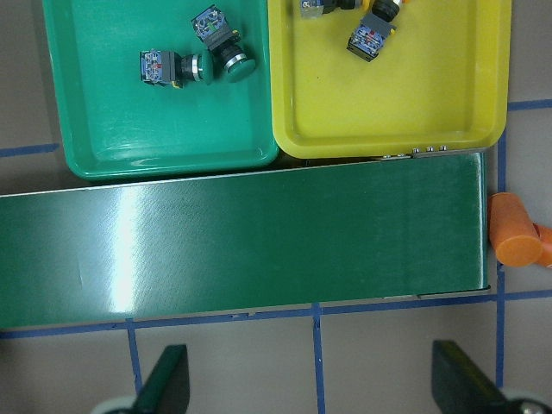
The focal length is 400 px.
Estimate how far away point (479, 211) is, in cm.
42.7
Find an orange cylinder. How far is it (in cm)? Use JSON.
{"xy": [516, 243], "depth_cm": 42.5}
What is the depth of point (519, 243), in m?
0.42
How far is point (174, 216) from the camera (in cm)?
43.2
